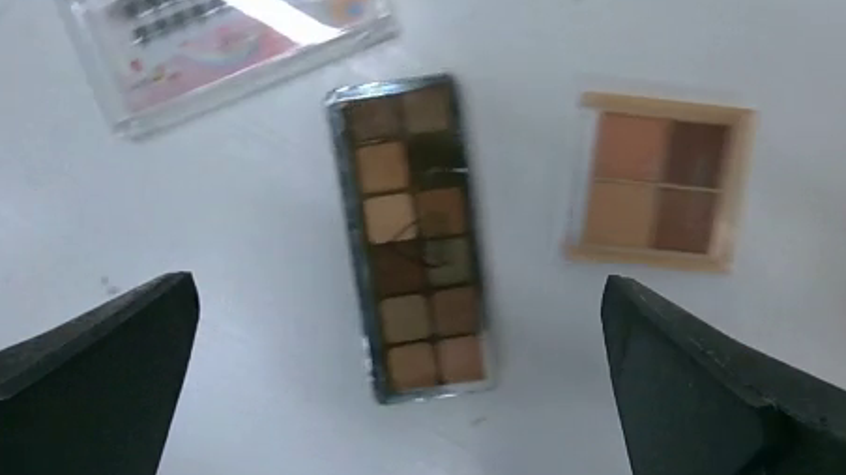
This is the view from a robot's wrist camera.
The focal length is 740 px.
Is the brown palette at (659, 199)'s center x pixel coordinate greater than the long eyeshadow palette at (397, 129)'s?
yes
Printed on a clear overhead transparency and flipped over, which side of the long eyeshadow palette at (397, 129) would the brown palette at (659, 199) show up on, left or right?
left
